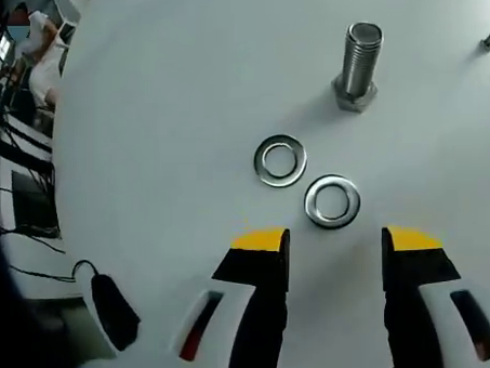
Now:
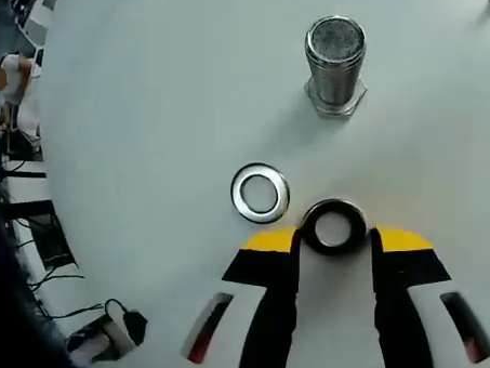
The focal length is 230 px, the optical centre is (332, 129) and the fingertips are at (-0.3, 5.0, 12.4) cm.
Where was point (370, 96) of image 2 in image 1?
[379, 98]
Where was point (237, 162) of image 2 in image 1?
[265, 133]
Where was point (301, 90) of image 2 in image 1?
[327, 85]
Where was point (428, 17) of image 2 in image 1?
[428, 50]
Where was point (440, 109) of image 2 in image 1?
[433, 117]
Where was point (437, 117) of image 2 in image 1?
[430, 123]
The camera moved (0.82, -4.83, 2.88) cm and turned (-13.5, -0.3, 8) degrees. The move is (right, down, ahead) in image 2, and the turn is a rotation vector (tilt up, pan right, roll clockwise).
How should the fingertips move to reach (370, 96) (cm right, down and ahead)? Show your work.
Match in image 1: (379, 98)
Lens distortion: small
With the camera's turn undone = (379, 98) rotated by (13.5, 0.3, -8) degrees = (374, 33)
Parallax in y = 33 - 96 = -63 px
Pixels from centre = 33 - 129 = -96 px
Depth = (focal length · move down - pixels from centre · move ahead) / parallax = (230 · (-4.83) - (-96) · 2.88) / (-63) = (-1110.9 - (-276.48)) / (-63) = -834.42 / (-63) = 13.2 cm
Right of the camera = (x - centre x) · depth / focal length = (370 - 332) · 13.2 / 230 = 2.2 cm
Down from the camera = (y - centre y) · depth / focal length = (96 - 129) · 13.2 / 230 = -1.9 cm
Offset = (right, down, depth) - fingertips = (2.2, -1.9, 13.2) - (-0.3, 5.0, 12.4) = (2.5, -6.9, 0.8) cm
Between the fingers? no
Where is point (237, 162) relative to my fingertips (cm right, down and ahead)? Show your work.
Match in image 1: (265, 133)
Lens distortion: small
With the camera's turn undone = (265, 133) rotated by (13.5, 0.3, -8) degrees = (262, 88)
Parallax in y = 88 - 162 = -74 px
Pixels from centre = 88 - 129 = -41 px
Depth = (focal length · move down - pixels from centre · move ahead) / parallax = (230 · (-4.83) - (-41) · 2.88) / (-74) = (-1110.9 - (-118.08)) / (-74) = -992.82 / (-74) = 13.4 cm
Right of the camera ≈ -5.9 cm
Down from the camera ≈ 2.1 cm
Offset = (right, down, depth) - fingertips = (-5.9, 2.1, 13.4) - (-0.3, 5.0, 12.4) = (-5.6, -2.9, 1.0) cm
Between the fingers? no
